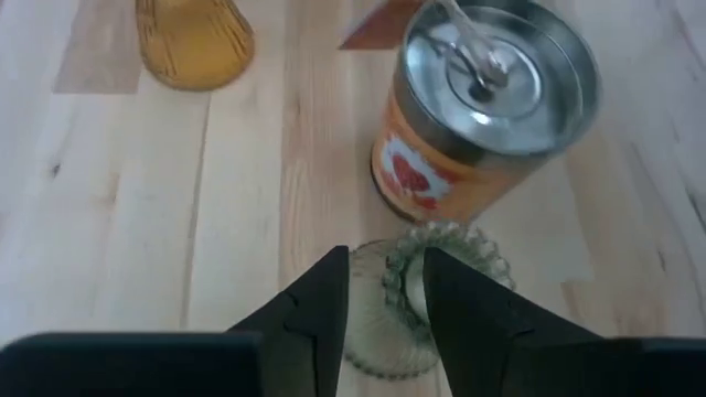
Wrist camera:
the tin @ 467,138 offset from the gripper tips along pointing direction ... 2.2 cm
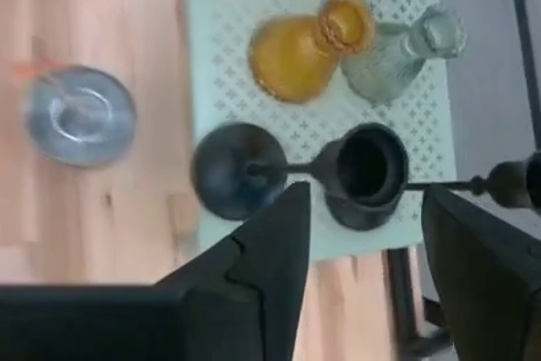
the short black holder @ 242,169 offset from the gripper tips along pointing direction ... 16.2 cm
